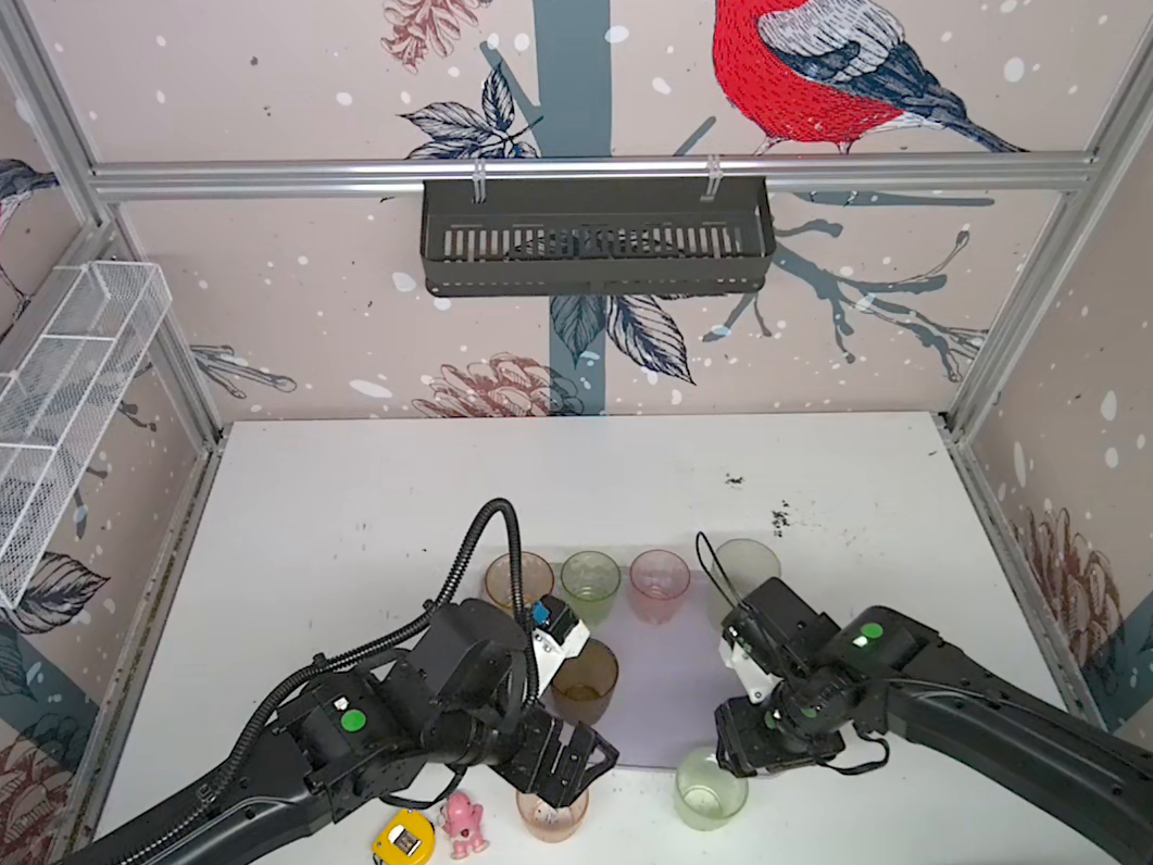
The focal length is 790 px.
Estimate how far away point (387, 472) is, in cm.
118.4
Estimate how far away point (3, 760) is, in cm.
81.7
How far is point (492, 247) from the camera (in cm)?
94.5
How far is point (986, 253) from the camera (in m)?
1.043
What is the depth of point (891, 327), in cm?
114.7
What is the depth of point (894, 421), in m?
1.233
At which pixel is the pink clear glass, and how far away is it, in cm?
(660, 583), 103.4 cm
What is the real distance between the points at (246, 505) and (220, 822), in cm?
74.4
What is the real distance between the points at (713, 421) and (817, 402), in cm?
17.0
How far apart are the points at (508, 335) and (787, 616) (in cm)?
64.5
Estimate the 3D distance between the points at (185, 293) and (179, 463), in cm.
28.8
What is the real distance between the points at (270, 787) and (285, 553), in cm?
65.1
